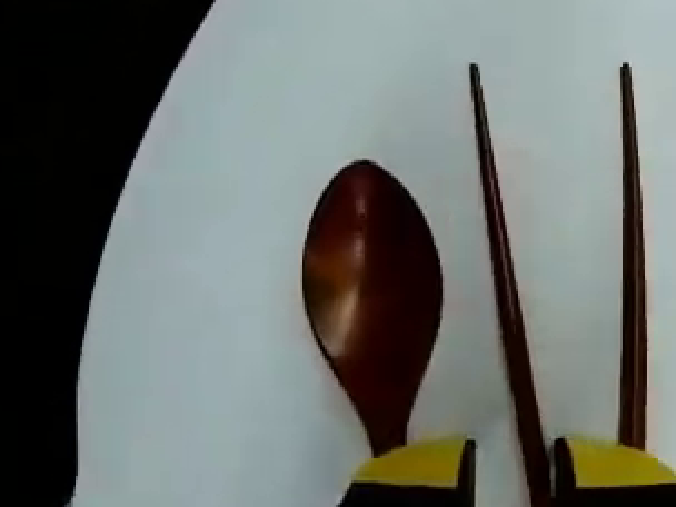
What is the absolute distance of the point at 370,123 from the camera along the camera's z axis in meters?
0.150

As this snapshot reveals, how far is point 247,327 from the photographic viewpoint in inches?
5.95

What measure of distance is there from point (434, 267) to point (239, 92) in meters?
0.105

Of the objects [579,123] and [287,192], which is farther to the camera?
[287,192]

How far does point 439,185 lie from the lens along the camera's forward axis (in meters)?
0.137

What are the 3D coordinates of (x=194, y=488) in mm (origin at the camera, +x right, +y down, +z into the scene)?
(-58, 81, 150)

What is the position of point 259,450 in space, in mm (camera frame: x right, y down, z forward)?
(-29, 62, 143)

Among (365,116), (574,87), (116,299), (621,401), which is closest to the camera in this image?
(621,401)

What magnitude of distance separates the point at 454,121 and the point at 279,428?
11.1 cm

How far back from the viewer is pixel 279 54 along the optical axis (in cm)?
17.0

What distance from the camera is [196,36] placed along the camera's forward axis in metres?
0.189

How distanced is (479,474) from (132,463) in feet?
0.435

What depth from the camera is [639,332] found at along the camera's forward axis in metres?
0.108

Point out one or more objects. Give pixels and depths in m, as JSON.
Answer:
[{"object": "spoon", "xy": [372, 287], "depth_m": 0.122}]

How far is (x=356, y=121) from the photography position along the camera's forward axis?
0.151 meters

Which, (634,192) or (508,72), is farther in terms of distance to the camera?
(508,72)

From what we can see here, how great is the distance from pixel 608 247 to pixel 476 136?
52mm

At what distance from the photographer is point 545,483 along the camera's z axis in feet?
0.363
